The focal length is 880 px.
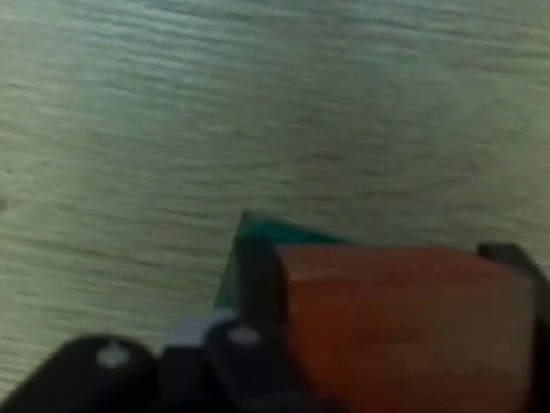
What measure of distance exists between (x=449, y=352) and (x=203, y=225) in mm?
117

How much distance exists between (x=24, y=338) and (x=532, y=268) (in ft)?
0.473

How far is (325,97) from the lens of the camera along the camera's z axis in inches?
9.78

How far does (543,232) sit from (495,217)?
1.4 centimetres

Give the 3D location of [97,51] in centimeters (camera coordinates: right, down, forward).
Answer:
(-5.0, -4.3, 24.4)

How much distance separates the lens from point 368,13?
0.250 meters

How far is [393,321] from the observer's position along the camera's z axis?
14.0 cm

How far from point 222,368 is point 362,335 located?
2.9cm

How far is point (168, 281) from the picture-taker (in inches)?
9.64

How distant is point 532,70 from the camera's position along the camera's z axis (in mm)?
253

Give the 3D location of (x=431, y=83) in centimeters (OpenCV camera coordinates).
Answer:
(4.3, -3.4, 25.1)

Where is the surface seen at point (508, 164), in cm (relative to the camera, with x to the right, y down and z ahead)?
(6.4, -1.1, 25.2)

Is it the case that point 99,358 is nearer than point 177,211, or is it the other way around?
point 99,358

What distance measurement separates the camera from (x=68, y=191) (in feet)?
0.797

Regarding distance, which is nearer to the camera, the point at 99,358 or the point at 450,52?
the point at 99,358

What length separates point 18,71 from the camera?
242 mm

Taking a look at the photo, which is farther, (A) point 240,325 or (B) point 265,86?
(B) point 265,86

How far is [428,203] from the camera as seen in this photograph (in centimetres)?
25.0

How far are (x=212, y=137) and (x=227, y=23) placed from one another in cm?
3.2

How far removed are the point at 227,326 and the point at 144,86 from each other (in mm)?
131

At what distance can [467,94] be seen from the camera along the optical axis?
0.825ft
